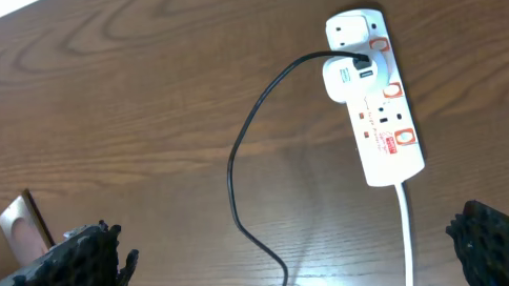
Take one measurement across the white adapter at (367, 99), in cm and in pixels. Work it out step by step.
Actual size ≈ 20.7 cm
Opposite edges: (342, 13), (393, 184)
Size in pixels = √((393 - 342)² + (184 - 13)²) = 178 px
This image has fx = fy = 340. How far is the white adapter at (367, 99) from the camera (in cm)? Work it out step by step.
Depth = focal length × actual size / size in pixels = 340 × 20.7 / 178 = 39.5 cm
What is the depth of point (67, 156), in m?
0.56
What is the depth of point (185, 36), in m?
0.51
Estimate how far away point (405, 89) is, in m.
0.41
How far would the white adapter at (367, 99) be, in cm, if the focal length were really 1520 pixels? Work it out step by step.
Depth = focal length × actual size / size in pixels = 1520 × 20.7 / 178 = 176.8 cm
